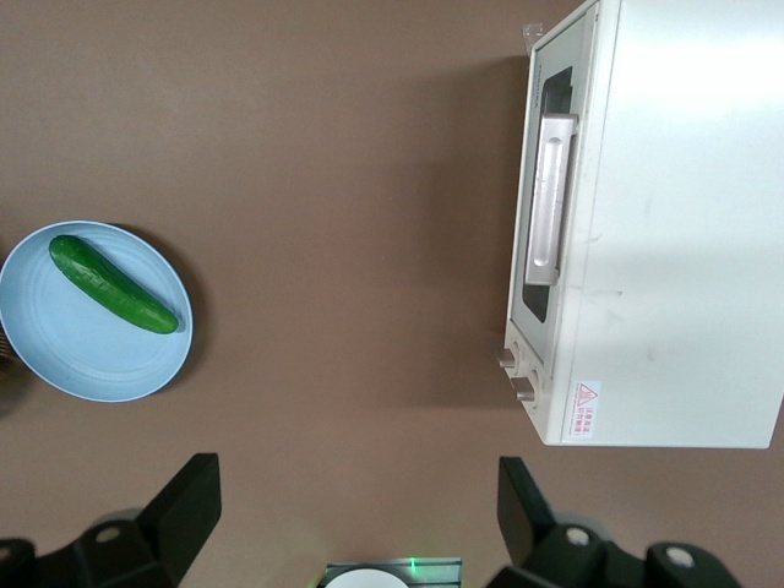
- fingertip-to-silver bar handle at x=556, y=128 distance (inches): 11.8
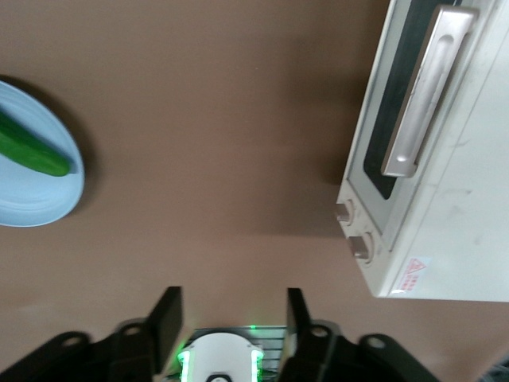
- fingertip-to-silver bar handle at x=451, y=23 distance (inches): 9.2
